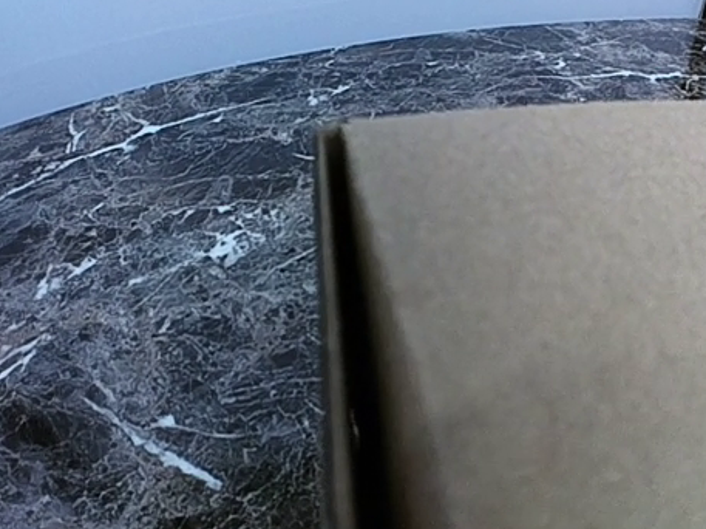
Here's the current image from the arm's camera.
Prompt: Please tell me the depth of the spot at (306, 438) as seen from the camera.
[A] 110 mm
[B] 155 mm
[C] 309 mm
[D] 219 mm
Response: [D]

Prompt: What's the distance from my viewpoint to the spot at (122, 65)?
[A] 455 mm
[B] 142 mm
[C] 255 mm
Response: [A]

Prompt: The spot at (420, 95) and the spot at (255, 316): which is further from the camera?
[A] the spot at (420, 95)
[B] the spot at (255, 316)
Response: [A]

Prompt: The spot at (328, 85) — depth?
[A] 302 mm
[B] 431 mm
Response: [B]

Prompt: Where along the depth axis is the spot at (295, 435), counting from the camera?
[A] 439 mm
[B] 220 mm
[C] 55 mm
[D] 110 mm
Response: [B]

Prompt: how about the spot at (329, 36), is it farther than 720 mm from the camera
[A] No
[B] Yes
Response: [A]

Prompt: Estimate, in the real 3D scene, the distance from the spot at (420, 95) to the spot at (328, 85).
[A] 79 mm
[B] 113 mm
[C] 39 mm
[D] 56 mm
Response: [A]

